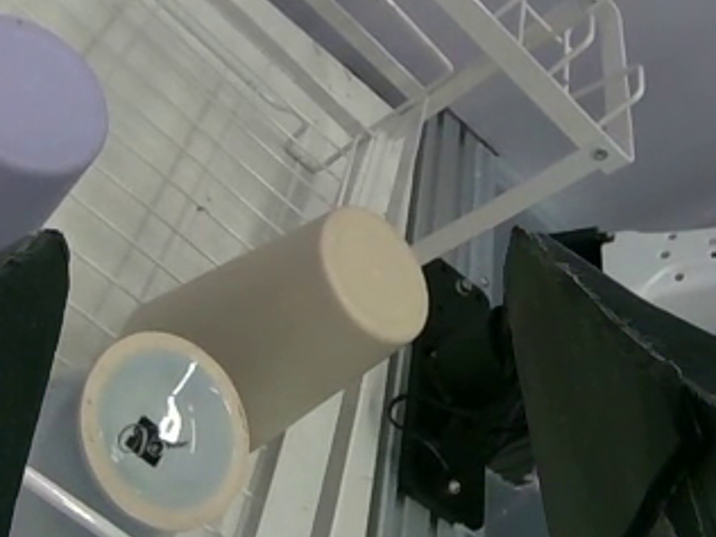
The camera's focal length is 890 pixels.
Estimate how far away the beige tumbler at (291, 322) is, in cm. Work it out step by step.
True size ≈ 6.8 cm
Opposite edges: (245, 256), (339, 391)
Apparent size = √((339 - 245)² + (391 - 256)²) = 165 px
Distance = focal length × true size / apparent size = 890 × 6.8 / 165 = 36.7 cm
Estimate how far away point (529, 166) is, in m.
0.878
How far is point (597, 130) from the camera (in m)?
0.412
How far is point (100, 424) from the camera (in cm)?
28.0
